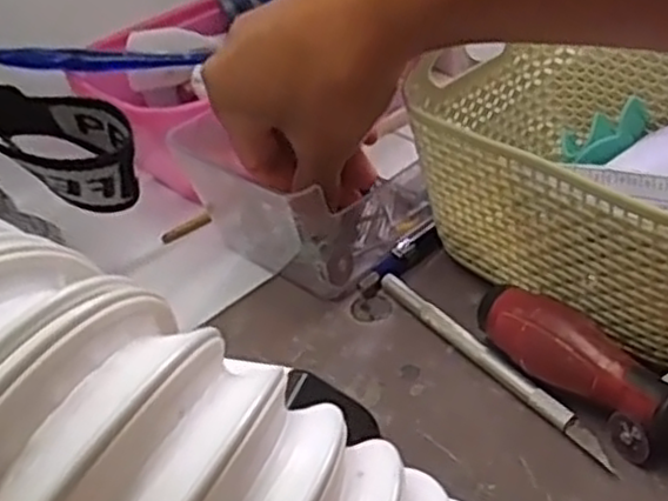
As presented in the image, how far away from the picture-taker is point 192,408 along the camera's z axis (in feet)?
0.353

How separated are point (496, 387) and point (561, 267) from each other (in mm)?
53

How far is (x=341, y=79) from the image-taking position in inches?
11.96

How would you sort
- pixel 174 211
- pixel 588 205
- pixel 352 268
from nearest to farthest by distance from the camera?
pixel 588 205
pixel 352 268
pixel 174 211

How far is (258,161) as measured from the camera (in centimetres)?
37.4

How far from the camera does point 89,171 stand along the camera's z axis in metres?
0.369

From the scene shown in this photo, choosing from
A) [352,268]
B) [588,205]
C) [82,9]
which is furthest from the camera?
[82,9]

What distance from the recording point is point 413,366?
32.1cm

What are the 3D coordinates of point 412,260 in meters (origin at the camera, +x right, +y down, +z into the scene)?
(0.037, 0.005, 0.365)

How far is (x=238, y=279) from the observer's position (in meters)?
0.392

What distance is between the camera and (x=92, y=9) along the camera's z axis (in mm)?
524

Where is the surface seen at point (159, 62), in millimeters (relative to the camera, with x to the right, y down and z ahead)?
(-87, -98, 460)

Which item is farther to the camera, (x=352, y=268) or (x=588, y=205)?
(x=352, y=268)

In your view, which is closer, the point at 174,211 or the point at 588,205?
the point at 588,205

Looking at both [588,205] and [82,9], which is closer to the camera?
[588,205]

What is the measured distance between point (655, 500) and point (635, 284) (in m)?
0.075

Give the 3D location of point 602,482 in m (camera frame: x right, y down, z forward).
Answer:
(0.093, 0.080, 0.257)

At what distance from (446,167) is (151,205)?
197 mm

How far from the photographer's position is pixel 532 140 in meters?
0.396

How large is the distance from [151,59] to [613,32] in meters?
0.263

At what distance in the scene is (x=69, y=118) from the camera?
402 millimetres

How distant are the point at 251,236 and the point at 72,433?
0.298 m

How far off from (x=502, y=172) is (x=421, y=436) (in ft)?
0.337
